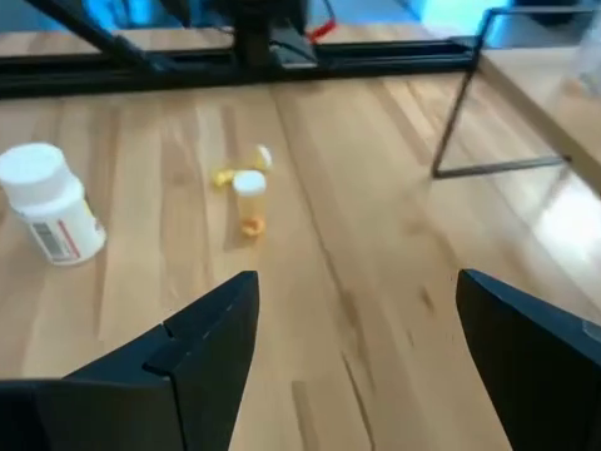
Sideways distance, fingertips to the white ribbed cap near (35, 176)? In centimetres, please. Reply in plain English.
The lateral move that lines the hand up with the white ribbed cap near (35, 176) is 22.0 centimetres left.

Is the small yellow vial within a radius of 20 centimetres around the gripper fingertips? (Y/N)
N

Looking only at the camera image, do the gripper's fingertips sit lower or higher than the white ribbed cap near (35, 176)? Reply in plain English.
In the camera image, the gripper's fingertips appear lower than the white ribbed cap near (35, 176).

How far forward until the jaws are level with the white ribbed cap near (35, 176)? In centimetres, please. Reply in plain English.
The remaining forward travel before the fingers are even with the white ribbed cap near (35, 176) is 18.1 centimetres.

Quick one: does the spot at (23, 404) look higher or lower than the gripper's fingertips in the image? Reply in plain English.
The spot at (23, 404) is lower in the image.

